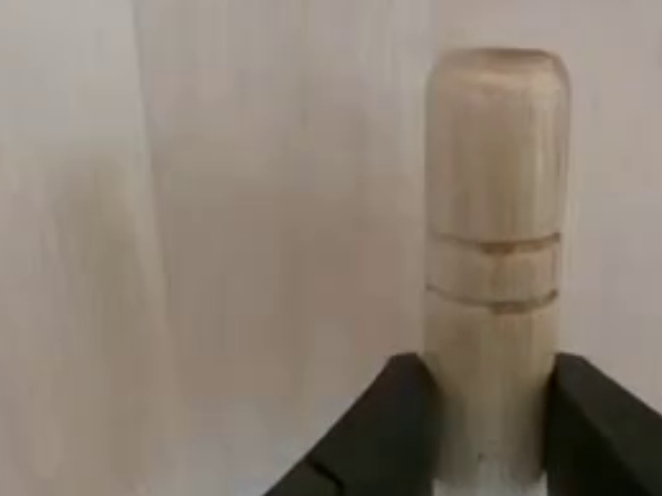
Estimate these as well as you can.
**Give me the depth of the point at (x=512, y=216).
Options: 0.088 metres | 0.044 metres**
0.088 metres

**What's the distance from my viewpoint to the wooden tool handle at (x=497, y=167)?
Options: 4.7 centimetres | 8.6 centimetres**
8.6 centimetres

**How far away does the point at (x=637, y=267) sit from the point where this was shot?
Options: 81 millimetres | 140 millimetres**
140 millimetres

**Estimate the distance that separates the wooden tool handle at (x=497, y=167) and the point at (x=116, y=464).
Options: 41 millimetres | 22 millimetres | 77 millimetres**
77 millimetres

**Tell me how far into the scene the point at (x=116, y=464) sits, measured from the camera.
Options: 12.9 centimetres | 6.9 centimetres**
12.9 centimetres

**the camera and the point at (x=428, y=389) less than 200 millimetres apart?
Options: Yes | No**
Yes

